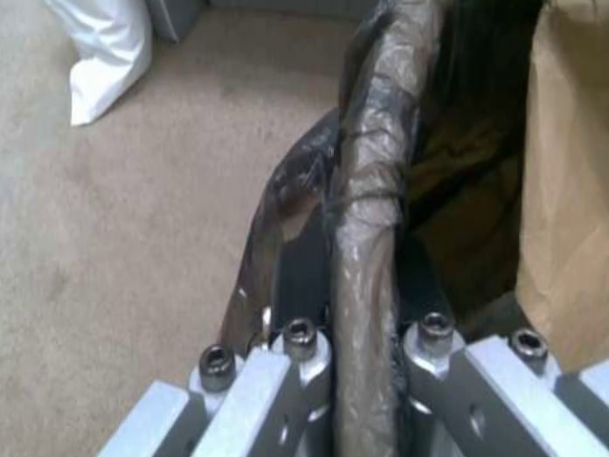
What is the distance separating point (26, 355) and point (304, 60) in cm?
53.1

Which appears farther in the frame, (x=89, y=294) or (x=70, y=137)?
(x=70, y=137)

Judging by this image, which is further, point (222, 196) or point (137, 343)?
point (222, 196)

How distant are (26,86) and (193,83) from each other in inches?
12.65

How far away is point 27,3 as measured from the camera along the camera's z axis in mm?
896

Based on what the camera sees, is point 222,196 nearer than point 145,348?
No

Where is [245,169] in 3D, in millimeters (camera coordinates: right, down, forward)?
(-90, -67, 653)

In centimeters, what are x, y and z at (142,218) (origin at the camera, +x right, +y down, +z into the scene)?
(-23.9, -1.2, 63.4)

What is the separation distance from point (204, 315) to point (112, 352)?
0.394 feet

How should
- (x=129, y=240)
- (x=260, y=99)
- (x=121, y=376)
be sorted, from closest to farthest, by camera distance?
(x=121, y=376)
(x=129, y=240)
(x=260, y=99)

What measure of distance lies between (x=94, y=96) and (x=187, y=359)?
0.400m

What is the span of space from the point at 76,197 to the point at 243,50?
334 mm

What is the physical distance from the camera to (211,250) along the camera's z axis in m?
0.601

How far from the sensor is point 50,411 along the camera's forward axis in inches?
20.54

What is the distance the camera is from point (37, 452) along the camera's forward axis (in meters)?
0.503

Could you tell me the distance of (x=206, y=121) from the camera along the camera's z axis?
702 millimetres

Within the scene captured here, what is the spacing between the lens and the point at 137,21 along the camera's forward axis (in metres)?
0.709

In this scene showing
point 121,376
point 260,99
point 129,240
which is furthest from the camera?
point 260,99

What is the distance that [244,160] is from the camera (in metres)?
0.661

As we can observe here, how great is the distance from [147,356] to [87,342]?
85mm

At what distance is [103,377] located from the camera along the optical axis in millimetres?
536

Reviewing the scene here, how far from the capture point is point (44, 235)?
636mm

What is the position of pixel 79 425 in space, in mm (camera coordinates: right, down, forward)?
(-268, 177, 513)
